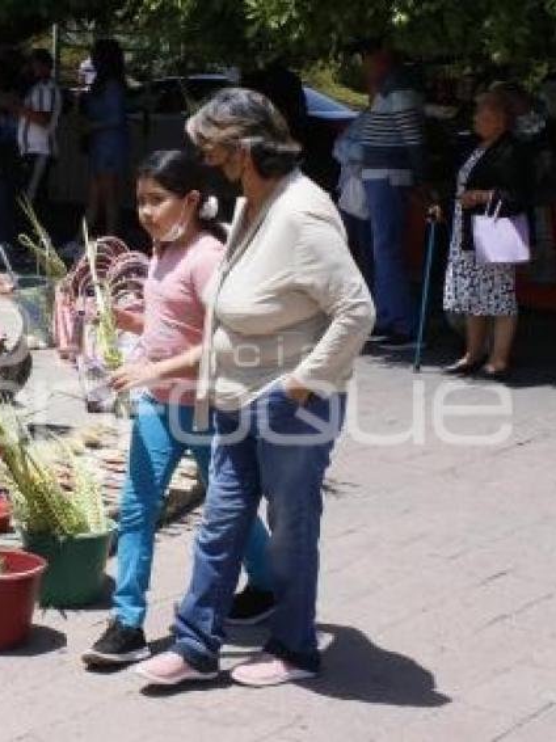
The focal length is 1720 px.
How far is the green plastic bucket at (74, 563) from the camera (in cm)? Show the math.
Edge pixels: (22, 538), (114, 538)
True size: about 32.6 cm
Apparent size = 114 - 22 = 92 px
Depth = focal length * true size / apparent size = 1720 * 32.6 / 92 = 609.5 cm
